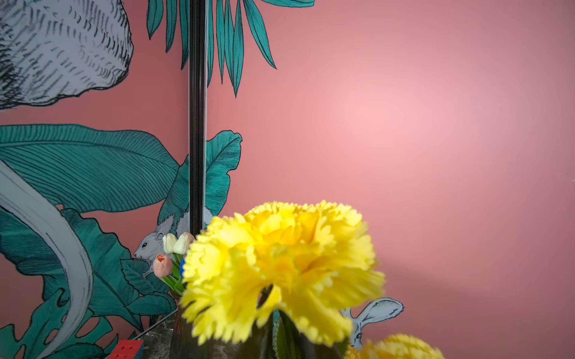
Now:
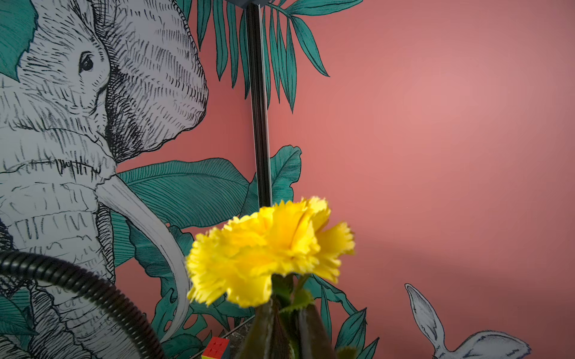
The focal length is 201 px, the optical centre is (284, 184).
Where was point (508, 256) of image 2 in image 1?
[398, 240]
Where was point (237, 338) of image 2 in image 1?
[153, 337]
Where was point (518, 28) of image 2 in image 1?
[419, 69]
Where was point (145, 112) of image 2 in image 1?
[30, 51]
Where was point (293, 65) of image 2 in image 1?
[241, 47]
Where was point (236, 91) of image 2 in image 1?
[170, 57]
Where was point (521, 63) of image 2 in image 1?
[419, 96]
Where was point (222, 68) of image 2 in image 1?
[155, 25]
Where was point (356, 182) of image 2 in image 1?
[292, 174]
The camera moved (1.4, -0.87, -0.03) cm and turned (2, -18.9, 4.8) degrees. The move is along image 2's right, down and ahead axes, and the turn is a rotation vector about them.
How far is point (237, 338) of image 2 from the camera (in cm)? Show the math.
In image 1: (153, 337)
Lens distortion: small, but non-square pixels can throw off triangulation
Depth ≈ 63.6 cm
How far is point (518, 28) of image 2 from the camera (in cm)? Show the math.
In image 1: (419, 69)
Lens distortion: small, but non-square pixels can throw off triangulation
Depth ≈ 26.0 cm
